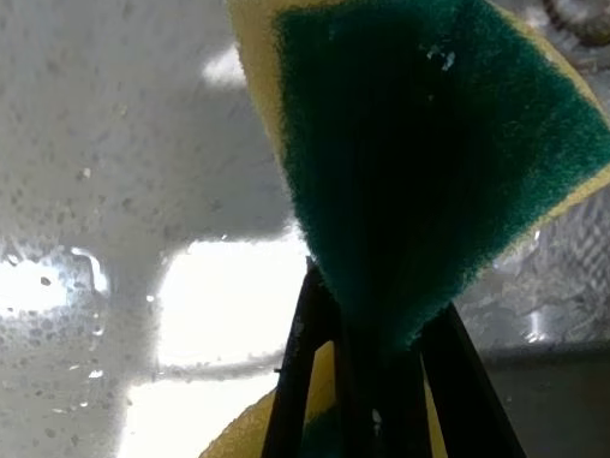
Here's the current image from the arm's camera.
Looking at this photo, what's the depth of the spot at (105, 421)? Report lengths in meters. 0.319 meters.
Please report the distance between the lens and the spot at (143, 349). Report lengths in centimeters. 32.0 centimeters.
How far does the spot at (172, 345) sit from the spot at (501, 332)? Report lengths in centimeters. 30.1 centimeters.
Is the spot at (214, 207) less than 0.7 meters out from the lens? Yes.
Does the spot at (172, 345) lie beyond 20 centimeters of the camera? Yes.
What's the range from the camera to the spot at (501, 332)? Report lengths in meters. 0.551 meters.
